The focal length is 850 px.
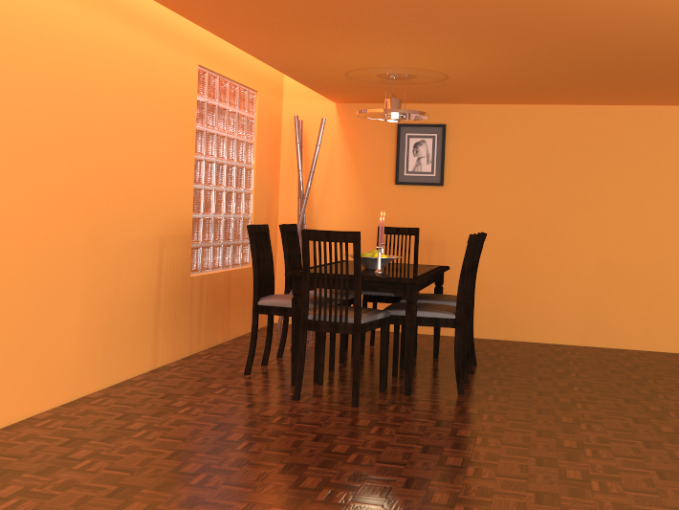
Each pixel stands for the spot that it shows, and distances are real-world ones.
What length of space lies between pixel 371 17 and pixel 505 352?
283 cm

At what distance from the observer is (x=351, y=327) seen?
12.8 ft

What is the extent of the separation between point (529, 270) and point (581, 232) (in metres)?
0.45

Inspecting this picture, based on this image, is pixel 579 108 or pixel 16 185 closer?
pixel 16 185

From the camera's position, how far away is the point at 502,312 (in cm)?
622

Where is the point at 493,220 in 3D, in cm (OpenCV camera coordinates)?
(113, -25, 621)

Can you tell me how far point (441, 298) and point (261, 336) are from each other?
1.55 metres

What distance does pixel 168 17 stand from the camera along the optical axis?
4.50 meters

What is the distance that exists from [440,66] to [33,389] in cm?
270

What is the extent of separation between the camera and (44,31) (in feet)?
11.1

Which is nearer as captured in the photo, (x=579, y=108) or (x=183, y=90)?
(x=183, y=90)

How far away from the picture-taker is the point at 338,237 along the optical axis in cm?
386

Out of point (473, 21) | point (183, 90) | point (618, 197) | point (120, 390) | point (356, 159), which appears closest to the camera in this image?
point (473, 21)

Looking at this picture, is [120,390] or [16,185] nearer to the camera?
[16,185]

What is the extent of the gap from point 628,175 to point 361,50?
8.53 ft

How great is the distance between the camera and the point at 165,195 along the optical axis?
4.59 meters

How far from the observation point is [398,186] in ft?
20.9

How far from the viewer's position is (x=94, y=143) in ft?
12.5

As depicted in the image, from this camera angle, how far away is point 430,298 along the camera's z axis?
192 inches

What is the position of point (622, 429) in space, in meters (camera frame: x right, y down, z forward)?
(1.22, 0.75, 3.71)

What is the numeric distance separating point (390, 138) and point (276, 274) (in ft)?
4.49

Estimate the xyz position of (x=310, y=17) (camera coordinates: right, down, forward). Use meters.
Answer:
(-0.13, -1.02, 3.61)

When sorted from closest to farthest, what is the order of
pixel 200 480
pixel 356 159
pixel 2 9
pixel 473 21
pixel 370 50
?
1. pixel 200 480
2. pixel 2 9
3. pixel 473 21
4. pixel 370 50
5. pixel 356 159
